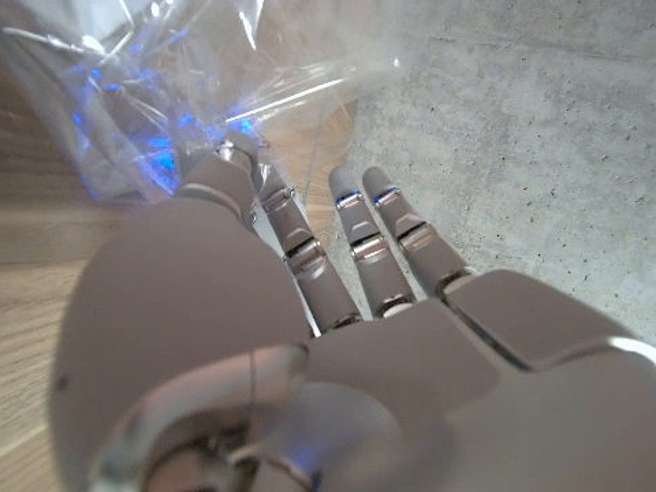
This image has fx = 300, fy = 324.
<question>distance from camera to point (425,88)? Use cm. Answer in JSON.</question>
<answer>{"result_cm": 63.0}</answer>
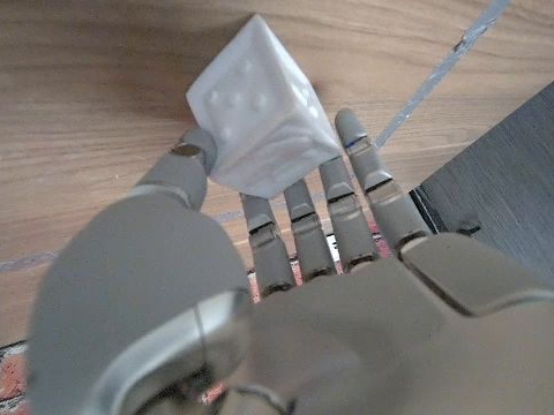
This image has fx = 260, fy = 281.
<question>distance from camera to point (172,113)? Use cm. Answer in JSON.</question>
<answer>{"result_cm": 12.9}</answer>
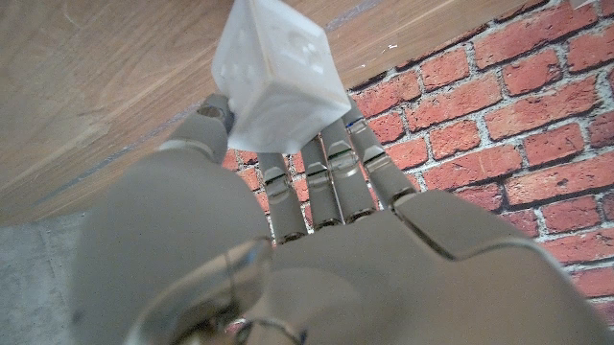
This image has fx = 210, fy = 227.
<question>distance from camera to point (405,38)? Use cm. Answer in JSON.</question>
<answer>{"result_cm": 35.3}</answer>
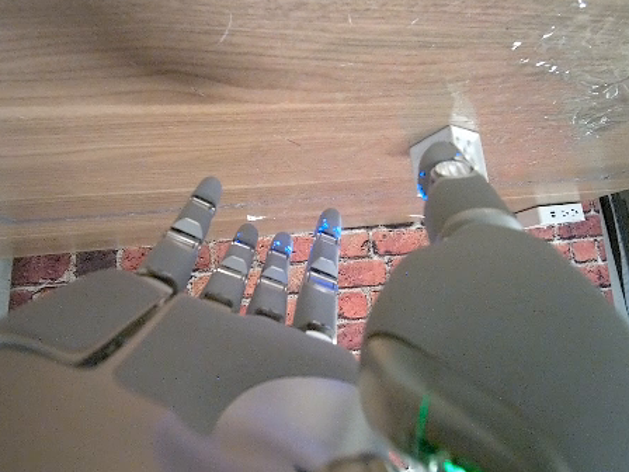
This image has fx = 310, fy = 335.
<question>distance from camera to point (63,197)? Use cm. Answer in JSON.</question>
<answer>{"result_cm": 35.3}</answer>
